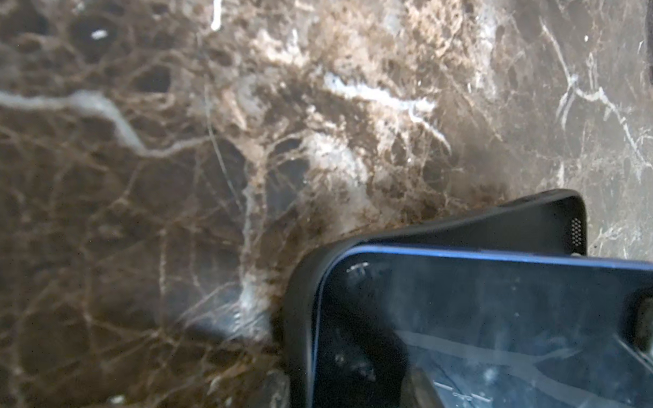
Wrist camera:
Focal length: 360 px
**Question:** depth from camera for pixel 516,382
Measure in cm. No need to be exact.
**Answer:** 11 centimeters

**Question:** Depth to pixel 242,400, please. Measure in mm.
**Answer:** 96 millimeters

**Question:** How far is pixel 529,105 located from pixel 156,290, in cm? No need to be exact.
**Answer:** 17 centimeters

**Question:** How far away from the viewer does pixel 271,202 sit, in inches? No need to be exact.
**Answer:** 4 inches

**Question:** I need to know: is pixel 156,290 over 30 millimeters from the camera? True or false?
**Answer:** True

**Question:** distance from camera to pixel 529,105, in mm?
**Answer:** 166 millimeters

